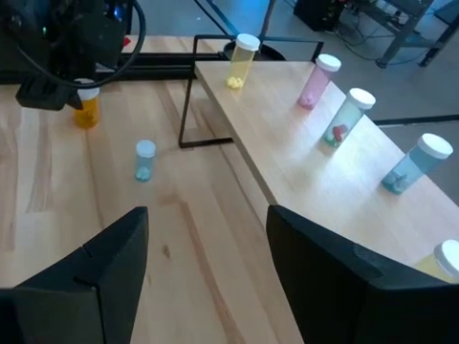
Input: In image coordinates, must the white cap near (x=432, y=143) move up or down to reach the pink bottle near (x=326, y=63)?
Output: up
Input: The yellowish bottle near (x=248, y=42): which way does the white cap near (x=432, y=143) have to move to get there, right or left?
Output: left
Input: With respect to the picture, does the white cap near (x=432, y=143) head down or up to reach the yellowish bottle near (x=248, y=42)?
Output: up
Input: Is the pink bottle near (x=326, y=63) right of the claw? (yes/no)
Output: yes
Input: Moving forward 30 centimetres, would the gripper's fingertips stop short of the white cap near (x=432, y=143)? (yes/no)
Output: no
